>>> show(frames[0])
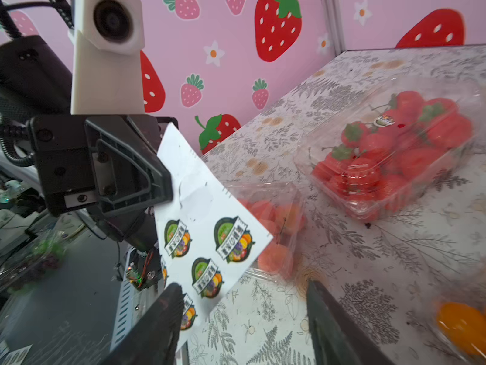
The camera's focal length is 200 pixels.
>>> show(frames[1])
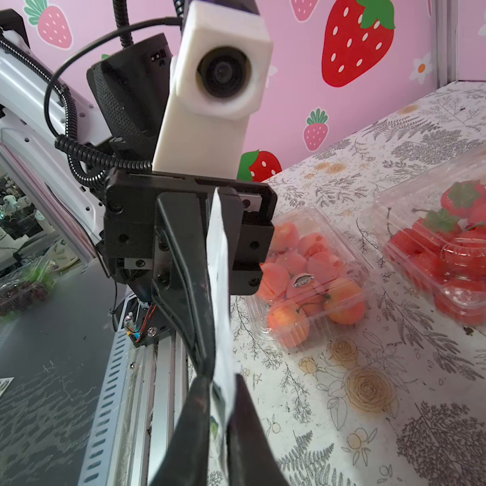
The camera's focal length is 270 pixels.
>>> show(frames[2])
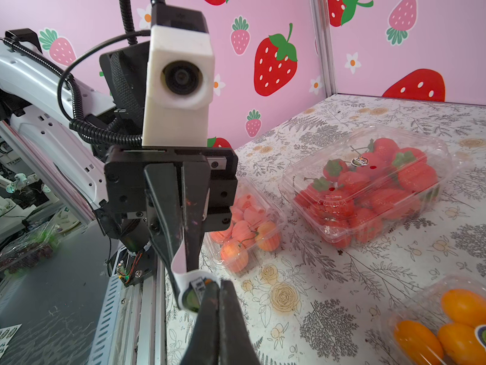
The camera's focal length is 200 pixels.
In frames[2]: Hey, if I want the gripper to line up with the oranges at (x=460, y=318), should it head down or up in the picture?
down
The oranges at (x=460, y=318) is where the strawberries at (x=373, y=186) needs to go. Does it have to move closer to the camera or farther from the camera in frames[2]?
closer
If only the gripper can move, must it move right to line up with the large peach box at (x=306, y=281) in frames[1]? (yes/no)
yes
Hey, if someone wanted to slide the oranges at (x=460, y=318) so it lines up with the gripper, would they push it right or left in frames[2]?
left
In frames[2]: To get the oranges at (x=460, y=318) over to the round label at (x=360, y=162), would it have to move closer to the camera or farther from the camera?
farther
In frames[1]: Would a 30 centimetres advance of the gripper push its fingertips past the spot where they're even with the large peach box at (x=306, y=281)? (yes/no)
yes
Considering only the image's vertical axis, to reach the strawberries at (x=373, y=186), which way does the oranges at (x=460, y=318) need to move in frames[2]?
up
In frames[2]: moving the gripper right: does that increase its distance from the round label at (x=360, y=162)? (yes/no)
no
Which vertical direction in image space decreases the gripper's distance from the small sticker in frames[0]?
up
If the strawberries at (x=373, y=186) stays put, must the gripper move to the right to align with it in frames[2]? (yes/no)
yes
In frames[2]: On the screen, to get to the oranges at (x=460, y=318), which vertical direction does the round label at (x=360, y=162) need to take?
down
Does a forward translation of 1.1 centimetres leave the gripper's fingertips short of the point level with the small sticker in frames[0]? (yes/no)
yes
